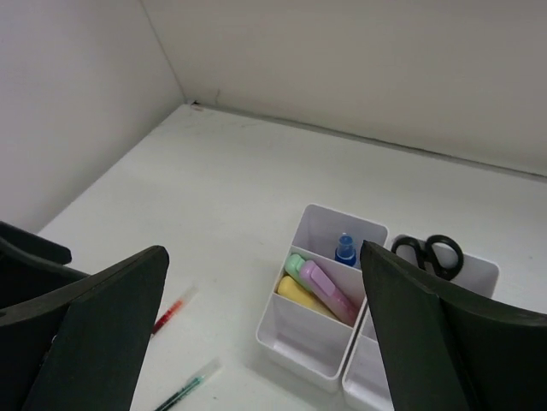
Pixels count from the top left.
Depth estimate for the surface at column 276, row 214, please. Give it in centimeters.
54.9
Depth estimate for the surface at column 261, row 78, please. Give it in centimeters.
68.0
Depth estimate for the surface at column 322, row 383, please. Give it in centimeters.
34.5
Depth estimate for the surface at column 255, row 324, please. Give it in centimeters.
43.5
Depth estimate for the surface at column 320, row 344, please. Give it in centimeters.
39.7
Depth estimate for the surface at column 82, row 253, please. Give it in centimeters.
56.2
